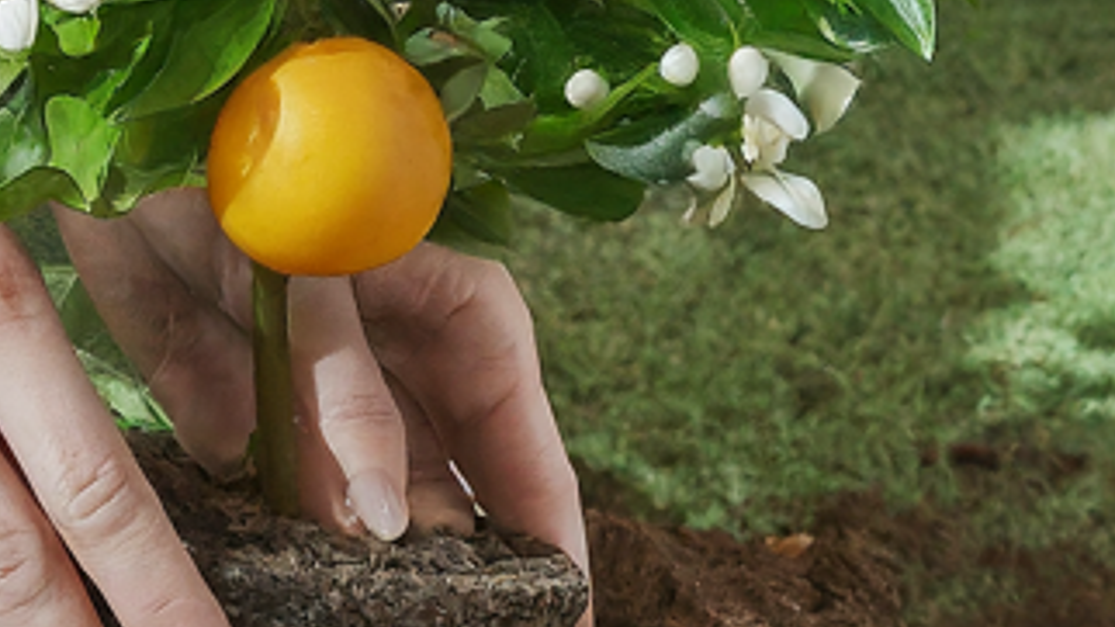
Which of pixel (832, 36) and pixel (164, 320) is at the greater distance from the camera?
Looks like pixel (164, 320).
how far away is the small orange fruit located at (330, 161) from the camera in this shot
Approximately 24.1 inches.
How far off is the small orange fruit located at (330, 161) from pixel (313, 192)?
Roughly 0.3 inches in a straight line.
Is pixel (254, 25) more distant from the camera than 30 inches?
no
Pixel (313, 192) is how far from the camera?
Maybe 24.2 inches.
